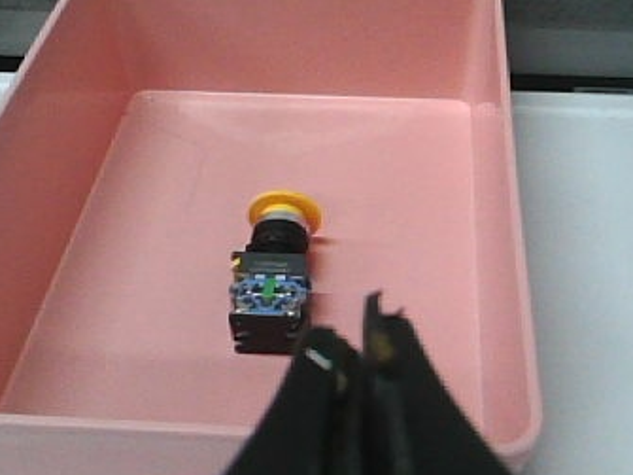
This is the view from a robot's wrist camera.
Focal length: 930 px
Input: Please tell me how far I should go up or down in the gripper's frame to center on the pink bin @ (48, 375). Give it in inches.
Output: down: 7.3 in
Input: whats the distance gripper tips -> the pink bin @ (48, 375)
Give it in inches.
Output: 14.2 in
